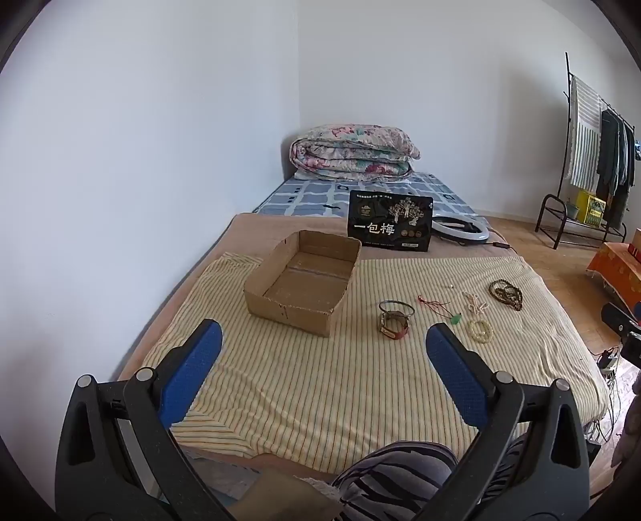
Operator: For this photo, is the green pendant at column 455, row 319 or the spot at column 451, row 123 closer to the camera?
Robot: green pendant at column 455, row 319
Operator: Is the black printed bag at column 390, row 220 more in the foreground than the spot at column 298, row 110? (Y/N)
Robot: Y.
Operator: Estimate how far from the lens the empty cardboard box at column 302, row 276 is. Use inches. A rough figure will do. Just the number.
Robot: 22
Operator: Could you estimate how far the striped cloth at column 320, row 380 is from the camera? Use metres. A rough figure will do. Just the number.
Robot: 0.33
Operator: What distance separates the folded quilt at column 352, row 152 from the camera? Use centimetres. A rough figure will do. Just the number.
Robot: 131
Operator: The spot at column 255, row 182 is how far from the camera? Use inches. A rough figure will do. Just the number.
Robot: 39
